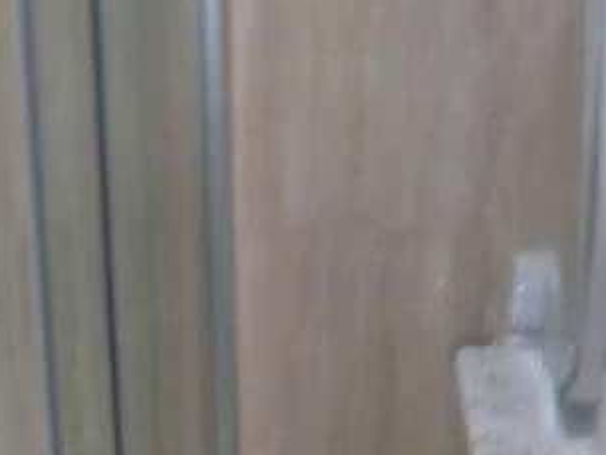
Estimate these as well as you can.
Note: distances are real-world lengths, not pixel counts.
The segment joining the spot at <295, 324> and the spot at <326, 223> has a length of 5.0 in.
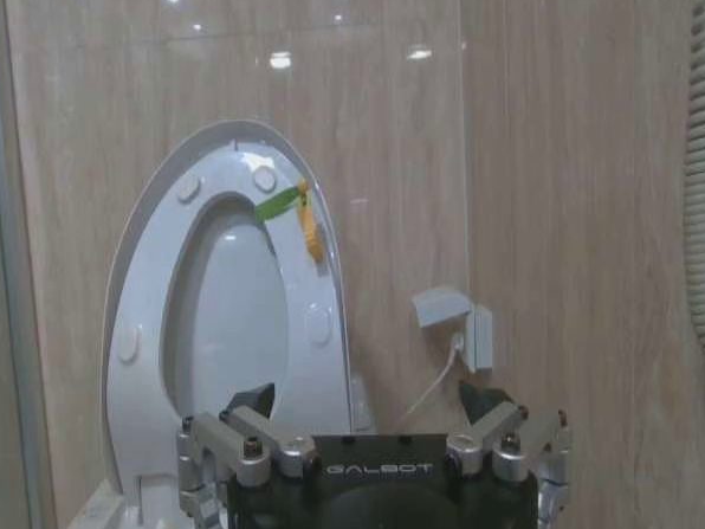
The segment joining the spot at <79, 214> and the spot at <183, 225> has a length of 19.5 in.
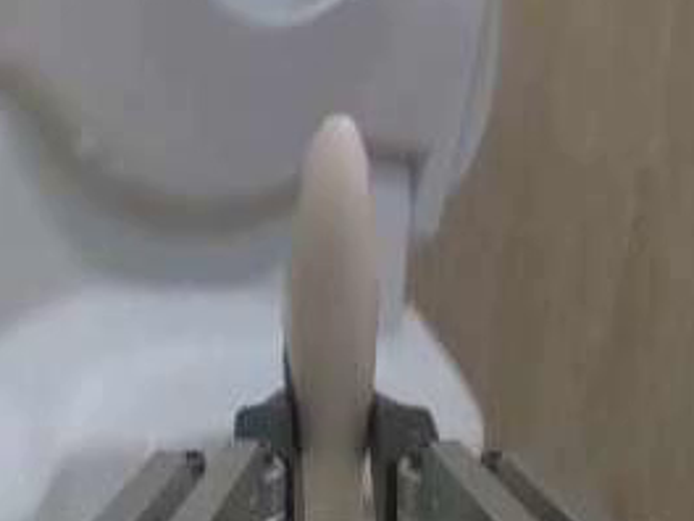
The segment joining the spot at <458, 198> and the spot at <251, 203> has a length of 19.7 in.
